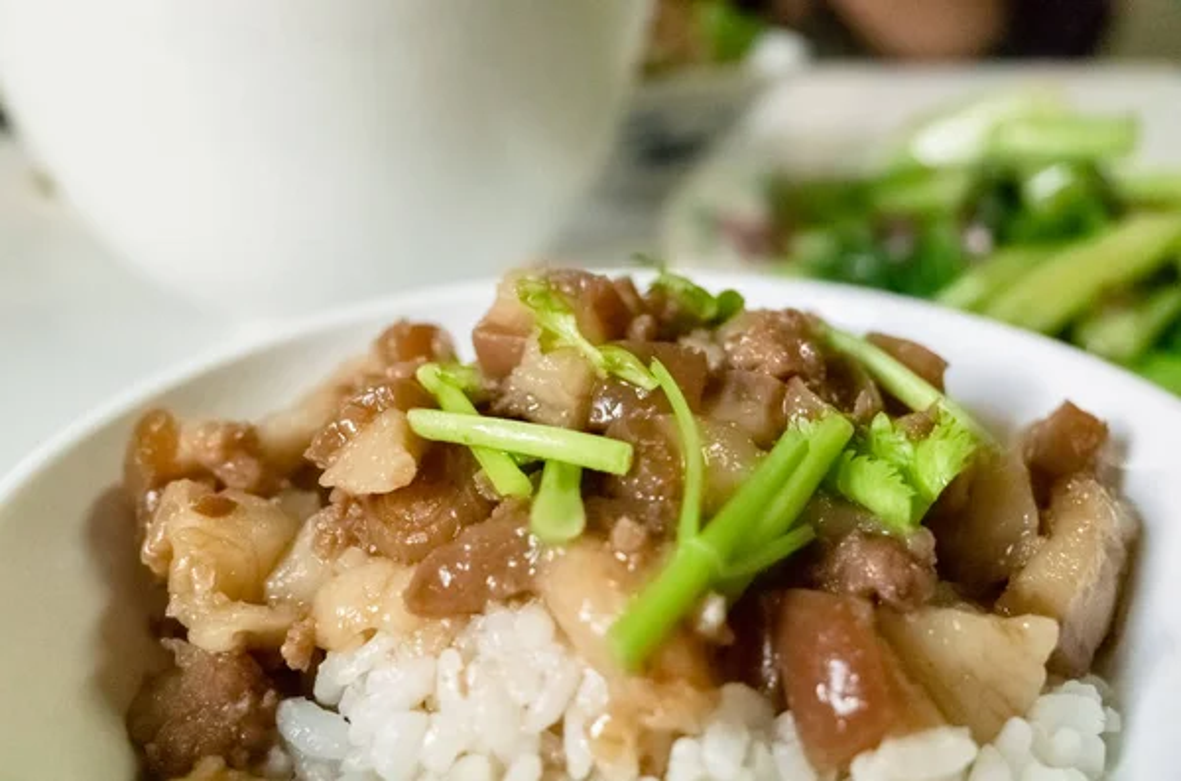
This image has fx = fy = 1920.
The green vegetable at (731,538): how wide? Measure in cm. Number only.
0.5
